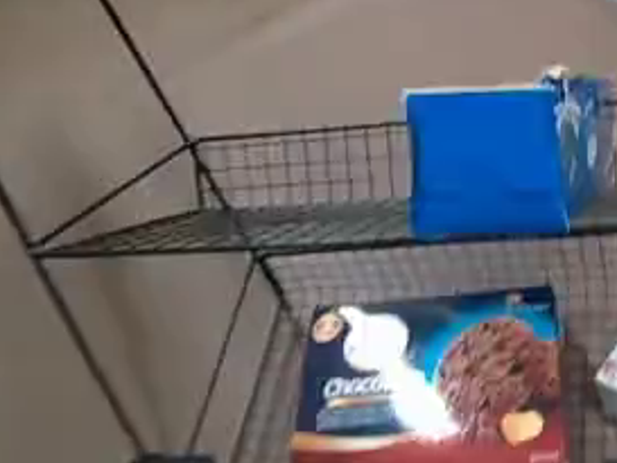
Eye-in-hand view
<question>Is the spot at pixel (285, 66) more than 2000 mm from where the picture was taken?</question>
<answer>no</answer>
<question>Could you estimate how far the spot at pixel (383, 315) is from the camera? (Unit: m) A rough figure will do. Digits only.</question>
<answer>0.55</answer>
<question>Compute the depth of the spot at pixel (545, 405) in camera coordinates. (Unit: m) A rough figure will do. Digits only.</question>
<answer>0.47</answer>
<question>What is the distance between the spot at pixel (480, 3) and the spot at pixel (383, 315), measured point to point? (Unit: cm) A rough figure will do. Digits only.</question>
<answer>43</answer>
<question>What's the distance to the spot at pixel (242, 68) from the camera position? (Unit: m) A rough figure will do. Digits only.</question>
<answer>0.90</answer>
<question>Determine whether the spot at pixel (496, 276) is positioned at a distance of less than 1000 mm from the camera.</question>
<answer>yes</answer>
